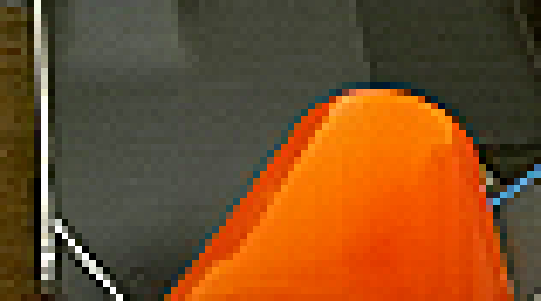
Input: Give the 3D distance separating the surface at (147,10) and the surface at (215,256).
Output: roughly 14.8 inches
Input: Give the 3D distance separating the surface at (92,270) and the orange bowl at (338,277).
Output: roughly 13.6 inches
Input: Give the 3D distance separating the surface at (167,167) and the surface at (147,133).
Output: roughly 1.1 inches
